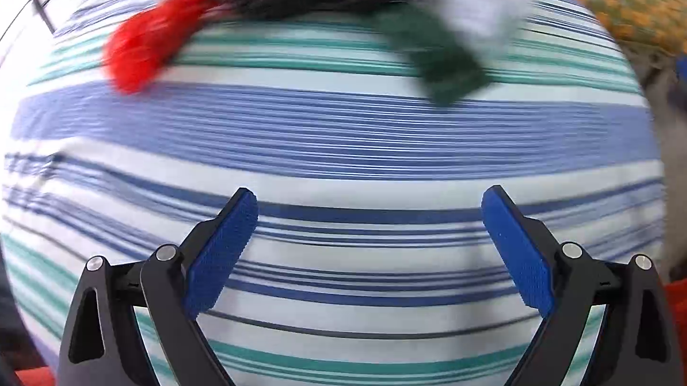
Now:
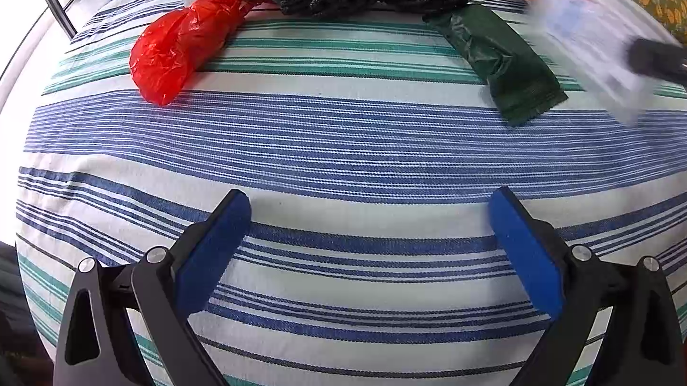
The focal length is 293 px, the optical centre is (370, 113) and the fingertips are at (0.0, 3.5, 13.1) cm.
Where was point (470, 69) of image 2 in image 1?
[401, 62]
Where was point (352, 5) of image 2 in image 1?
[295, 7]
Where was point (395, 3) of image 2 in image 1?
[333, 3]
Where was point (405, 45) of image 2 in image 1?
[343, 41]
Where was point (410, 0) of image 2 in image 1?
[345, 1]
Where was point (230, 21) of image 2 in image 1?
[191, 20]
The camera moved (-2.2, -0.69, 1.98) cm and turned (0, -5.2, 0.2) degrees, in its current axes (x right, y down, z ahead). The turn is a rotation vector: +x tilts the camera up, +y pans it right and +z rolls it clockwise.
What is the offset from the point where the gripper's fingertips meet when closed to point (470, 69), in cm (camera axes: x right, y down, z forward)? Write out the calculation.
Match in image 1: (401, 62)
Lens distortion: too large to triangulate
Depth by eye ≈ 15.8 cm
Right of the camera ≈ 5.7 cm
Down from the camera ≈ -2.5 cm
Offset = (right, down, depth) - fingertips = (5.7, -2.5, 15.8) - (0.0, 3.5, 13.1) = (5.7, -6.0, 2.7) cm
Between the fingers? no
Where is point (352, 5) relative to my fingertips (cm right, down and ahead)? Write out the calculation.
Match in image 1: (295, 7)
Lens distortion: too large to triangulate
Depth by eye ≈ 16.4 cm
Right of the camera ≈ -1.1 cm
Down from the camera ≈ -6.4 cm
Offset = (right, down, depth) - fingertips = (-1.1, -6.4, 16.4) - (0.0, 3.5, 13.1) = (-1.1, -9.9, 3.3) cm
Between the fingers? no
